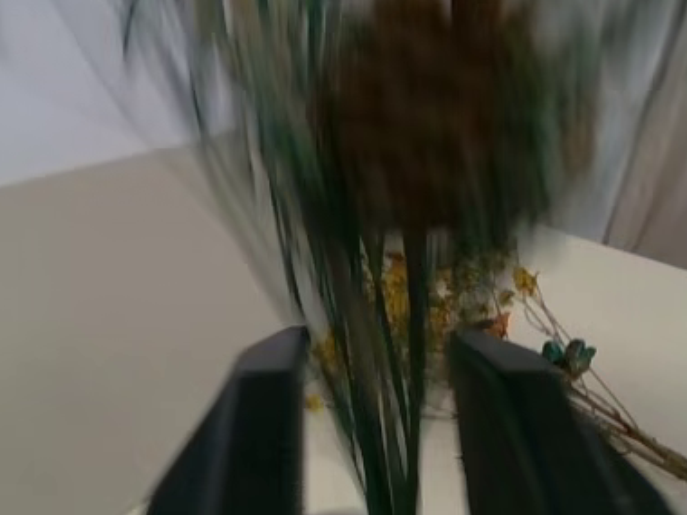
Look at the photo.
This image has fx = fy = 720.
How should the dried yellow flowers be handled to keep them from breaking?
gently, by the stems

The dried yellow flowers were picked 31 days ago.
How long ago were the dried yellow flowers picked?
31 days ago

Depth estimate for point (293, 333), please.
4.0 in

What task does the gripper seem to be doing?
It seems to be handling a bunch of flowers or greenery, perhaps to arrange it.

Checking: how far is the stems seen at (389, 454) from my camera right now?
4.6 in

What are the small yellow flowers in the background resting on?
a pale, flat surface

